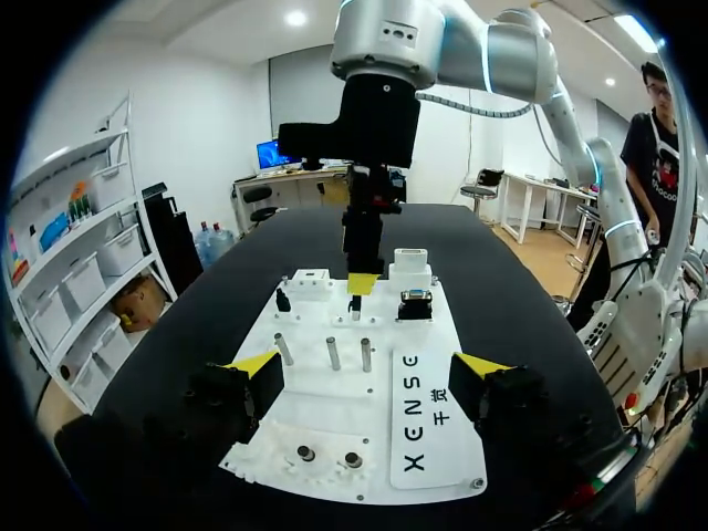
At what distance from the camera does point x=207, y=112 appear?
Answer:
1638 millimeters
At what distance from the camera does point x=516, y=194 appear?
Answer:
2480 millimeters
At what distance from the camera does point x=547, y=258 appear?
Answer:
2008 millimeters
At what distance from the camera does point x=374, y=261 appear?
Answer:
193 millimeters
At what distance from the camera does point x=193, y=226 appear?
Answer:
1812 millimeters
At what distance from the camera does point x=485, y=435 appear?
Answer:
61 millimeters
